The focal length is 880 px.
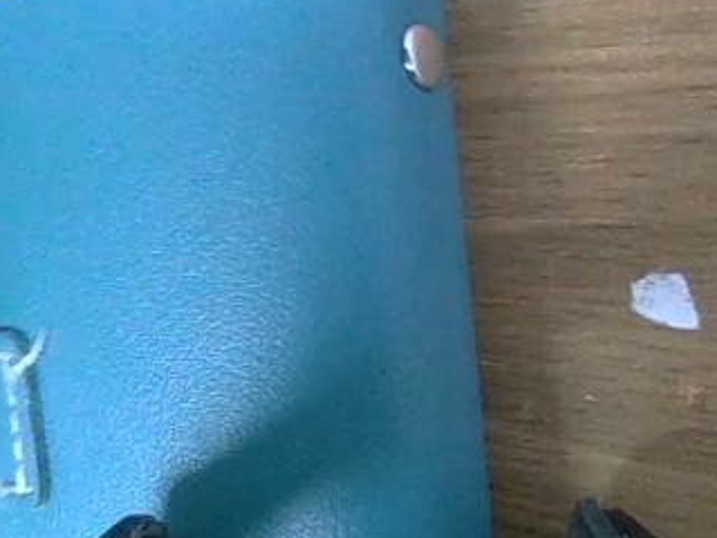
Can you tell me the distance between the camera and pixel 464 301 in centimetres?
9.4

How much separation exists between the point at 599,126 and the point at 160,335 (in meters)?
0.052

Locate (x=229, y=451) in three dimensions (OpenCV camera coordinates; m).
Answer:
(-0.013, 0.019, 0.090)

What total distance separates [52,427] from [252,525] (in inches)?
1.12

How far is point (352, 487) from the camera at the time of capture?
87 mm

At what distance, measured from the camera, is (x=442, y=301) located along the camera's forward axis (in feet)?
0.296

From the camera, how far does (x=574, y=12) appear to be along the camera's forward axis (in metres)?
0.094

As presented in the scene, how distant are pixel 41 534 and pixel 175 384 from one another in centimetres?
3.0

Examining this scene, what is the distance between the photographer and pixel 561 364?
9.8 cm

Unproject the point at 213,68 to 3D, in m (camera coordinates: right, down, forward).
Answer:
(-0.014, -0.020, 0.087)

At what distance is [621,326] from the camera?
9.4 centimetres

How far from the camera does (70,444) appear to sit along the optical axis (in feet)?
0.331

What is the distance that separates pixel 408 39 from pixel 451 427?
3.9 cm

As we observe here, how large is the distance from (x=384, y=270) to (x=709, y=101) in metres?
0.037

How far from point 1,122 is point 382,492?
0.196 feet

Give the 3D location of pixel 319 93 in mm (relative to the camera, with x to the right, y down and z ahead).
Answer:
(-4, -17, 85)

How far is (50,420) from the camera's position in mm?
102

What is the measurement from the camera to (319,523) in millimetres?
87
